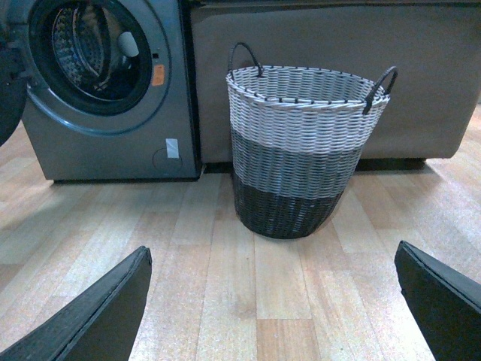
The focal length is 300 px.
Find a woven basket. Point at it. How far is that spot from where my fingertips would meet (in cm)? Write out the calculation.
Where the fingertips would meet: at (264, 251), depth ~ 10.0 cm
Woven basket: at (303, 122), depth ~ 68.2 cm
Forward = object depth - fingertip depth = 68.2 - 10.0 = 58.2 cm
Right of the fingertips ~ 13.5 cm
Down from the fingertips ~ -16.4 cm
Distance = sqrt(forward**2 + right**2 + down**2) = sqrt(58.2**2 + 13.5**2 + (-16.4)**2) = 62.0 cm
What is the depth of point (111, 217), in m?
0.968
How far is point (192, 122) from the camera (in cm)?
100.5
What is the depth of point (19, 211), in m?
1.003
